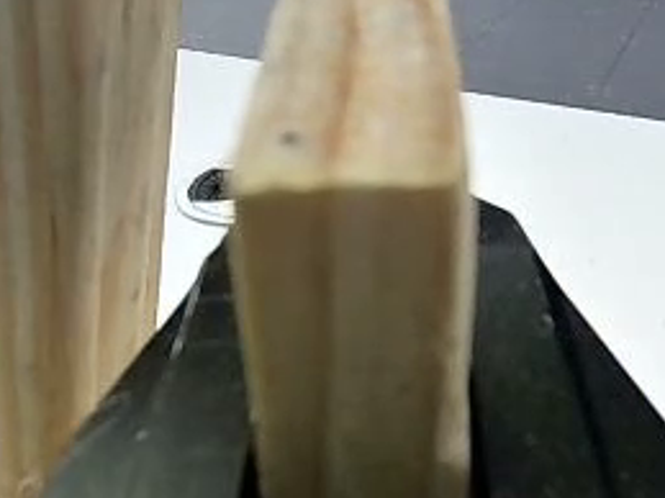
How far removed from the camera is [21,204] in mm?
80

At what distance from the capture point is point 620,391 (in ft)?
0.214

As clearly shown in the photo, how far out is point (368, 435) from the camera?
0.190ft

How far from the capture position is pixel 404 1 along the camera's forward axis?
69 mm

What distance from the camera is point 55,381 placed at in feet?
0.293

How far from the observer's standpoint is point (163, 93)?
0.100 m

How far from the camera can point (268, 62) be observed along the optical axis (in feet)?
0.206
